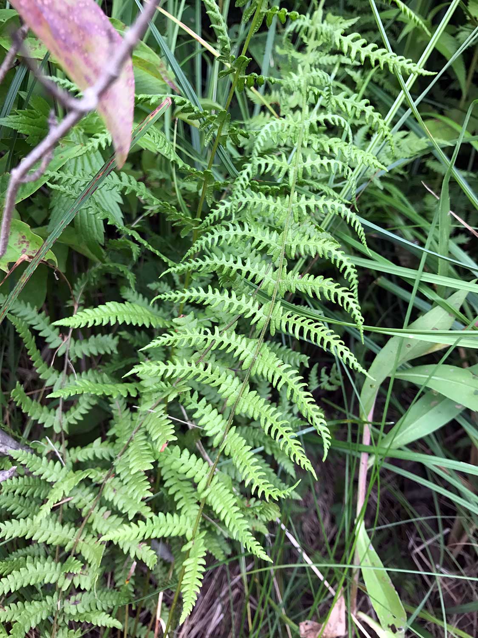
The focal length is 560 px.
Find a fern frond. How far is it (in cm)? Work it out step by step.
Pixel: (277, 319)
Endpoints: (166, 292), (365, 372)
Apparent size = √((365 - 166)² + (372 - 292)²) = 214 px
Actual size ≈ 14.2 cm
Depth = focal length · actual size / apparent size = 560 · 14.2 / 214 = 37.2 cm
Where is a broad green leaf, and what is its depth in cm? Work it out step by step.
Pixel: (406, 348)
Endpoints: (360, 400), (464, 290)
Apparent size = √((464 - 360)² + (400 - 290)²) = 151 px
Actual size ≈ 12.2 cm
Depth = focal length · actual size / apparent size = 560 · 12.2 / 151 = 45.2 cm
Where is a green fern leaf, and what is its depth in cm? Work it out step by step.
Pixel: (113, 316)
Endpoints: (53, 324), (162, 319)
Apparent size = √((162 - 53)² + (324 - 319)²) = 109 px
Actual size ≈ 7.6 cm
Depth = focal length · actual size / apparent size = 560 · 7.6 / 109 = 39.0 cm
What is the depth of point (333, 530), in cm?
57.3
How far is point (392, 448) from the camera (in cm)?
45.8
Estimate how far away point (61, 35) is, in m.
0.237
